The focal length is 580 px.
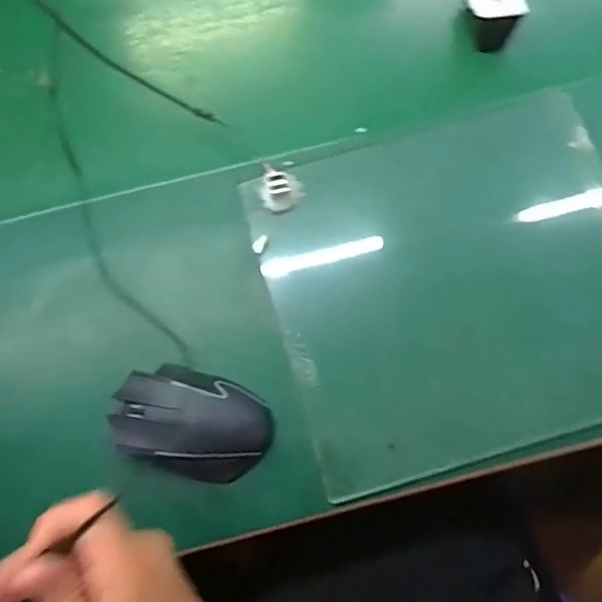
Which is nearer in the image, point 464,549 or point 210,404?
point 210,404

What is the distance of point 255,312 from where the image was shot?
479 mm

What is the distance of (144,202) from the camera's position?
498 mm

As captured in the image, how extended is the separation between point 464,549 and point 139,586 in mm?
342

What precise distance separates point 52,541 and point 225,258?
0.857 feet

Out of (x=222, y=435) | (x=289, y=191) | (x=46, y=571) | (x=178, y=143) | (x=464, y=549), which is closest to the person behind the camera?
(x=46, y=571)

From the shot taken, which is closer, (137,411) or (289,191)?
(137,411)

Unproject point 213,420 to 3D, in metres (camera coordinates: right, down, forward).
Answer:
(-0.063, 0.086, 0.416)

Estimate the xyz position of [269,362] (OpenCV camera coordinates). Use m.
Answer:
(-0.026, 0.050, 0.468)

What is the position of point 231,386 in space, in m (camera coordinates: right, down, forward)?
(-0.055, 0.067, 0.450)

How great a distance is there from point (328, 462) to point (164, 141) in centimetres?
39.3

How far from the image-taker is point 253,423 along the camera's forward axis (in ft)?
1.422

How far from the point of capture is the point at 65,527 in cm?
29.0

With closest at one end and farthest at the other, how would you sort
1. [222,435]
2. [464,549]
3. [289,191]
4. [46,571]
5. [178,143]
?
1. [46,571]
2. [222,435]
3. [289,191]
4. [464,549]
5. [178,143]

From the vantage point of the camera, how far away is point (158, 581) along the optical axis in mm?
295

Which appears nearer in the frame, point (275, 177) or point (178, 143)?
point (275, 177)

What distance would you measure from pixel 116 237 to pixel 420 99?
0.401 metres

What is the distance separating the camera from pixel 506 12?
0.504 meters

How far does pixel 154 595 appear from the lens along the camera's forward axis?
29.4 cm

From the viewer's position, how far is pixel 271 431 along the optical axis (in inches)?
17.53

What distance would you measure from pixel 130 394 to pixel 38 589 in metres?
0.167

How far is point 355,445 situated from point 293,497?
61 mm

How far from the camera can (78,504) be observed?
11.48 inches
